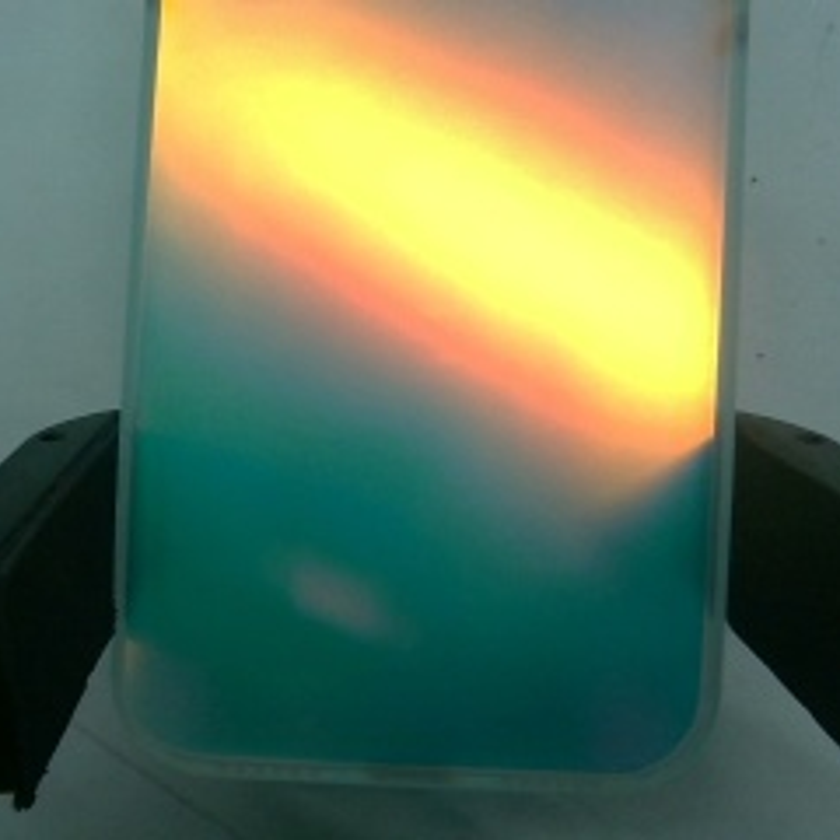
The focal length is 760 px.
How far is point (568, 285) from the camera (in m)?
0.084
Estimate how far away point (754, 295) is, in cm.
12.4
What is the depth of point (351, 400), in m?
0.083
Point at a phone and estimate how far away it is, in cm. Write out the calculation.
Position in the image: (432, 407)
Opposite edges: (128, 379), (726, 396)
Apparent span = sqrt((726 - 128)^2 + (396 - 379)^2) = 598 px
True span: about 6.6 cm
Depth = focal length * true span / apparent span = 760 * 6.6 / 598 = 8.4 cm
